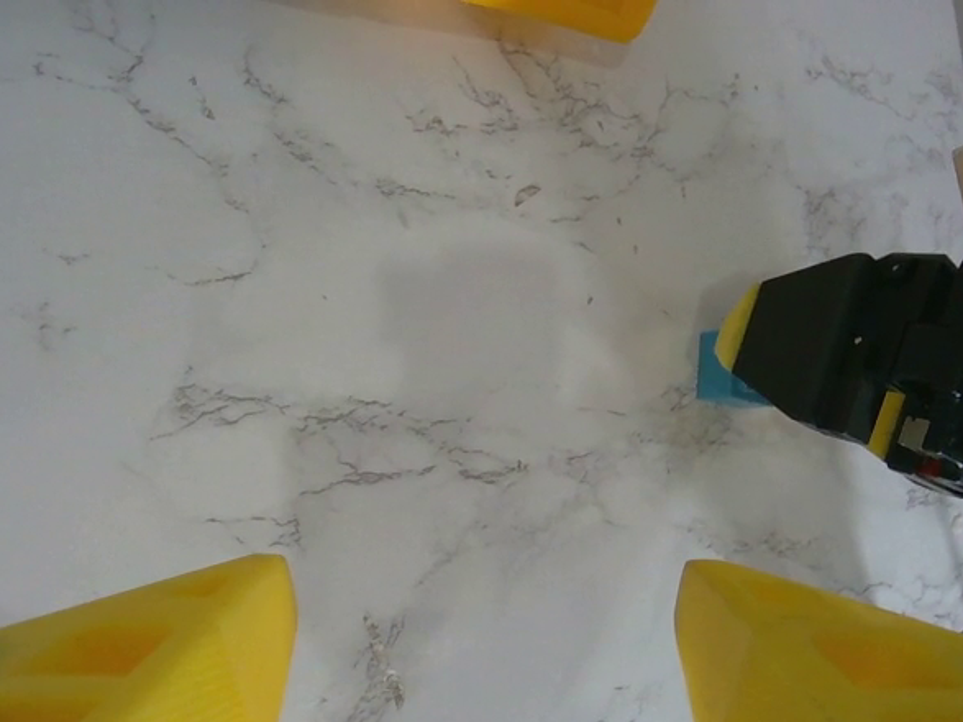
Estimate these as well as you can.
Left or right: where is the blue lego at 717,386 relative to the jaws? right
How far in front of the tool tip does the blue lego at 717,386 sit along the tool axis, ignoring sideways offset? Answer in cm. roughly 18.7 cm
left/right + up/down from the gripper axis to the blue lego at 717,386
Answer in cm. right 10.3 cm, down 6.8 cm
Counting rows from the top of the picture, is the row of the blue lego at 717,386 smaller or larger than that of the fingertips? smaller
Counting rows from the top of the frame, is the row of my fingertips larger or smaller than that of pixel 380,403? larger
